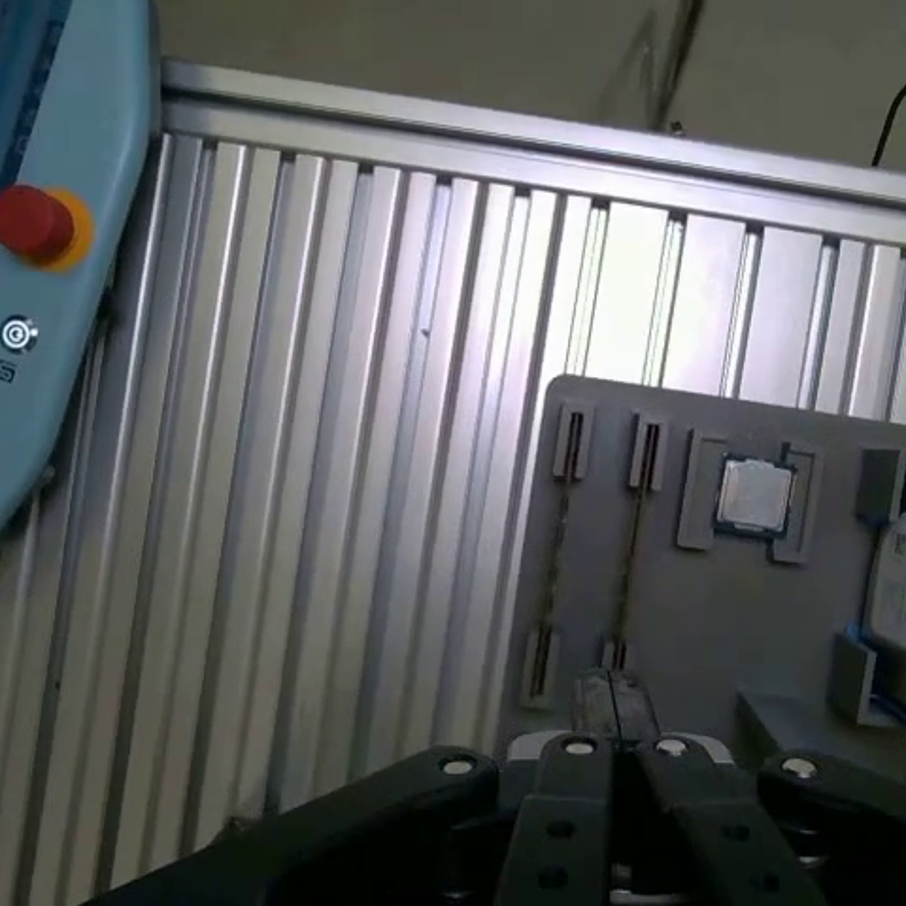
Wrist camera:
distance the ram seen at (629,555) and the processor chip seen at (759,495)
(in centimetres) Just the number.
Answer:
7
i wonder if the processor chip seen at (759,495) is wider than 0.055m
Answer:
No
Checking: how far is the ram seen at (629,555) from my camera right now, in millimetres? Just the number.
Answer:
367
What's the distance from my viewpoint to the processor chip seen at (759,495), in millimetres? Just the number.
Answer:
357
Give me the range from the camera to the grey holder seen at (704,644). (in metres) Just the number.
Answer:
0.37
